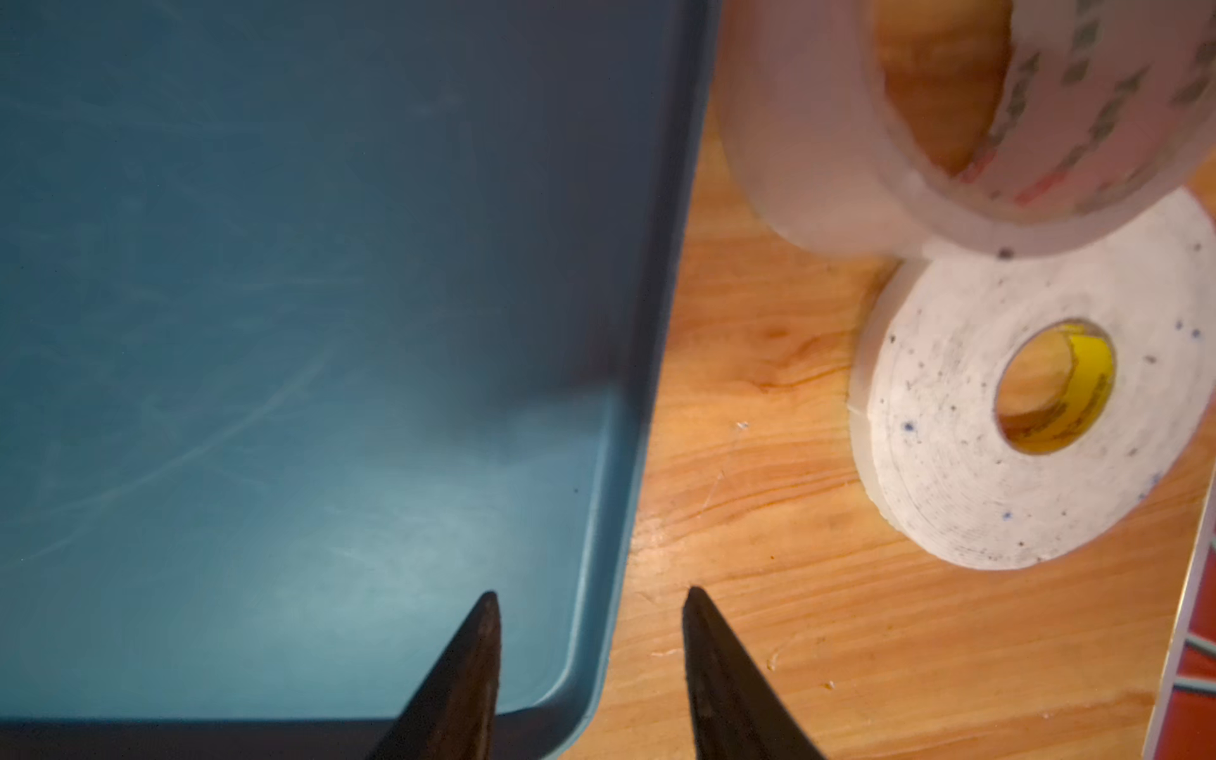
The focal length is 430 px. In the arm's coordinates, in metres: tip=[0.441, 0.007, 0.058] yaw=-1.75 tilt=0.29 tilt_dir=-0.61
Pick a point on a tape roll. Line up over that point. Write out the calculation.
Tape roll: at (998, 505)
Where the gripper would land: (582, 515)
Offset right in the picture: about 0.141 m
Offset up in the picture: about -0.001 m
Picture right, in the arm's axes = (cos(yaw), sin(yaw)) = (cos(-1.75), sin(-1.75)) = (-0.178, -0.984)
Picture up, in the arm's axes = (-sin(yaw), cos(yaw)) = (0.984, -0.178)
Move = offset right * picture right + offset up * picture up = 0.141 * (-0.178, -0.984) + (-0.001) * (0.984, -0.178) = (-0.026, -0.139) m
Goal = tip + move = (0.441, 0.007) + (-0.026, -0.139) = (0.415, -0.132) m
Length of the move = sqrt((-0.026)^2 + (-0.139)^2) = 0.141 m
Lined up already (within 0.02 m)? 0.141 >= 0.02, so no
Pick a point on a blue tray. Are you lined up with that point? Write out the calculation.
Blue tray: at (344, 217)
Where the gripper would land: (582, 515)
Offset right in the picture: about -0.060 m
Offset up in the picture: about 0.083 m
Picture right, in the arm's axes = (cos(yaw), sin(yaw)) = (cos(-1.75), sin(-1.75)) = (-0.178, -0.984)
Picture up, in the arm's axes = (-sin(yaw), cos(yaw)) = (0.984, -0.178)
Move = offset right * picture right + offset up * picture up = -0.060 * (-0.178, -0.984) + 0.083 * (0.984, -0.178) = (0.092, 0.044) m
Goal = tip + move = (0.441, 0.007) + (0.092, 0.044) = (0.533, 0.051) m
Length of the move = sqrt(0.092^2 + 0.044^2) = 0.102 m
Lined up (within 0.02 m)? 0.102 >= 0.02, so no
